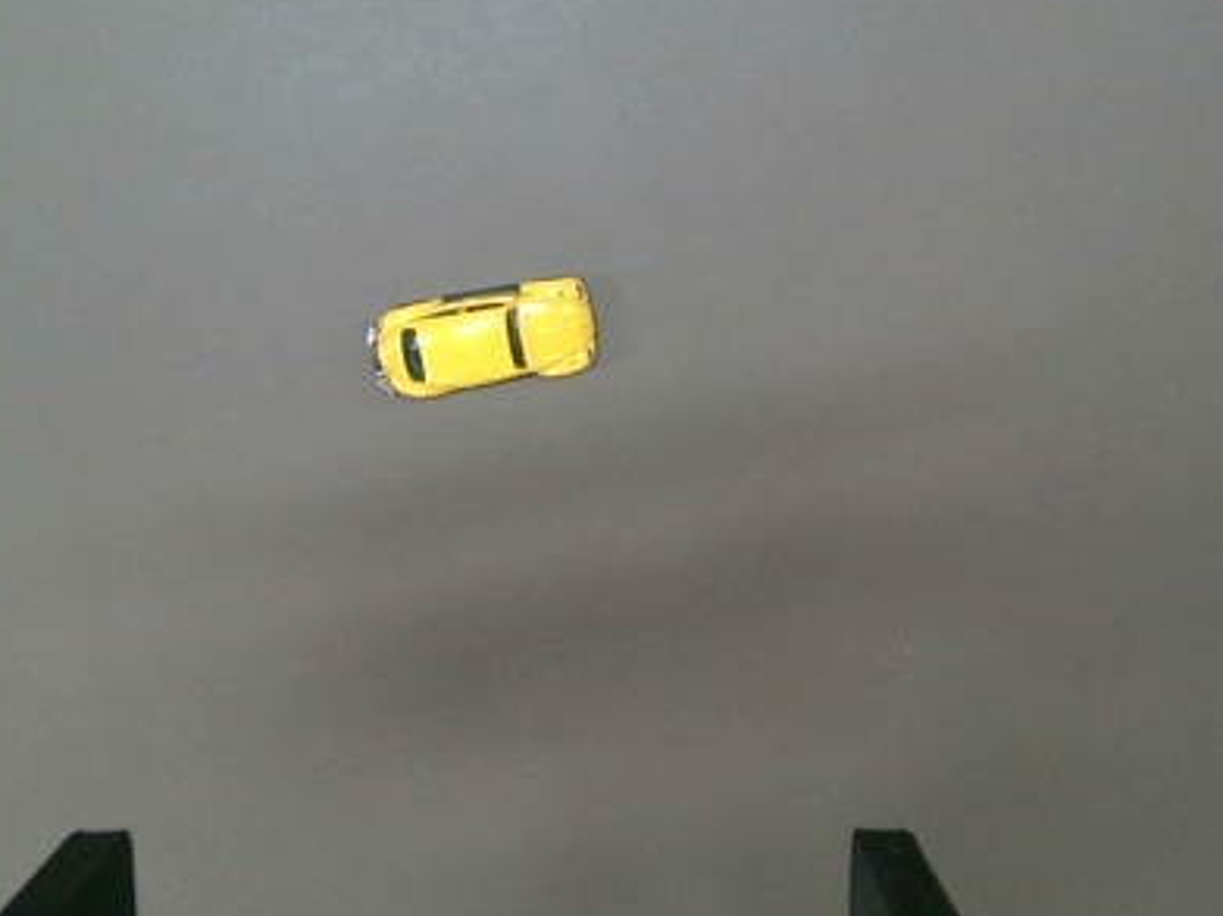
Quick check: width of the car near (480, 336) (centimeters)? Answer in JSON.
Answer: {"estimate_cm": 4.4}
camera to the car near (480, 336) distance pls
[centimeters] Answer in JSON.
Answer: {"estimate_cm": 57.9}
Next: overall length of the car near (480, 336). [centimeters] Answer in JSON.
Answer: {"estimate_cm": 10.7}
